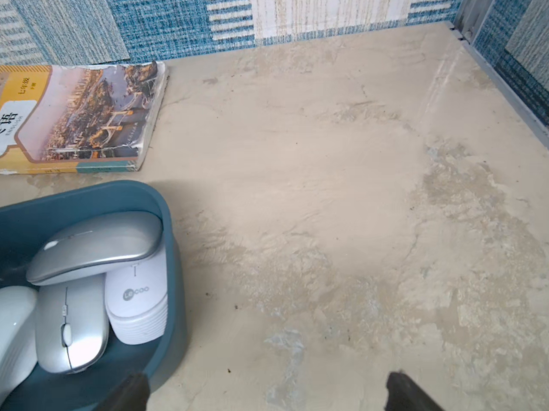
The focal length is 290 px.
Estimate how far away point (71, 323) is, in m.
0.233
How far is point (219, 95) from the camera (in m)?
0.407
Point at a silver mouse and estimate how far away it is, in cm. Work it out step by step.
Pixel: (72, 320)
Opposite edges: (35, 328), (108, 321)
Apparent size = √((108 − 35)² + (328 − 321)²) = 73 px
True size ≈ 5.6 cm
Distance from the camera = focal length × true size / apparent size = 290 × 5.6 / 73 = 22.2 cm
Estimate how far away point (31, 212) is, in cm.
25.1
